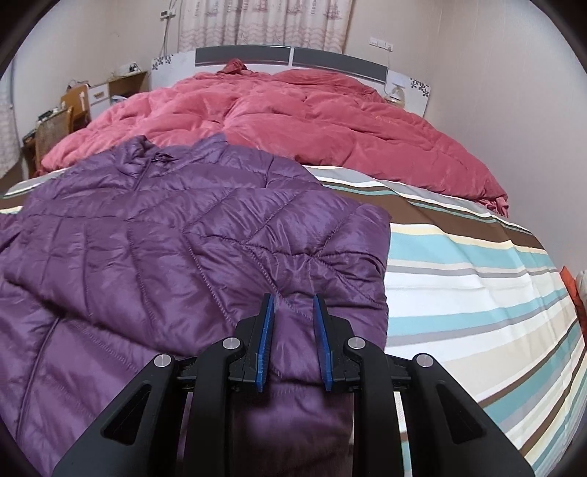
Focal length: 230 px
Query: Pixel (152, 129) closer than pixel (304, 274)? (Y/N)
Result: N
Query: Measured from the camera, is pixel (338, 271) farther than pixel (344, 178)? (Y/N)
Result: N
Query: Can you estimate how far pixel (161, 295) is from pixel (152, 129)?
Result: 0.503 m
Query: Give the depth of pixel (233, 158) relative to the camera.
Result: 0.242 m
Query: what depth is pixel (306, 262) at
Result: 0.141 m
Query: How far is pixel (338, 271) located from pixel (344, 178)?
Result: 0.197 m
